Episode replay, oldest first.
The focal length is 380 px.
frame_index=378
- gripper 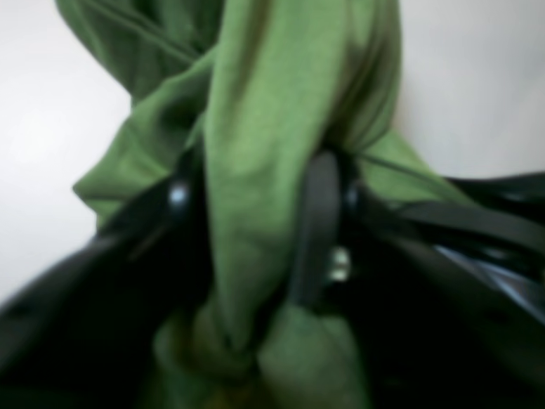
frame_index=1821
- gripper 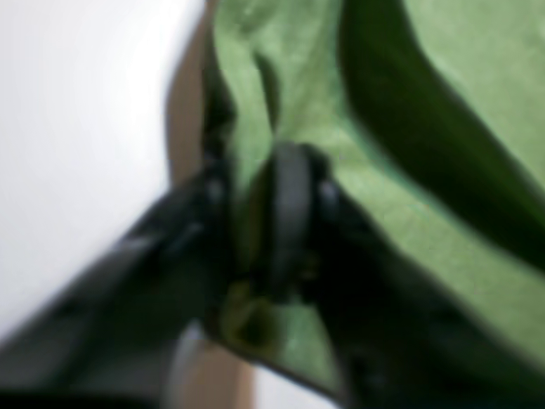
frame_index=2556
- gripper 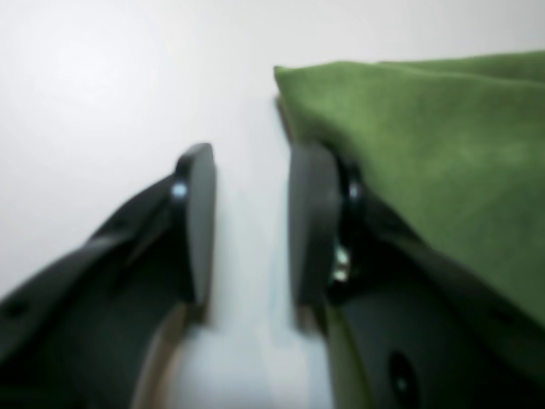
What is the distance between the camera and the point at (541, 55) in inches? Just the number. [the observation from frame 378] 8.8
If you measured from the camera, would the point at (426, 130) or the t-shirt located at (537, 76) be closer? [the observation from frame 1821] point at (426, 130)
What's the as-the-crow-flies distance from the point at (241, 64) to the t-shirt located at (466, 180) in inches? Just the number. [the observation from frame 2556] 3.5
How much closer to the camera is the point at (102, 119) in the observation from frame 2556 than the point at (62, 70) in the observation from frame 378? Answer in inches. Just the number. 2.8
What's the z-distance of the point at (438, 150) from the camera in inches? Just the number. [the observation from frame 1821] 5.8
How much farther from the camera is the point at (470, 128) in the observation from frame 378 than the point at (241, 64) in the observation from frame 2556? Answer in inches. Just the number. 3.4
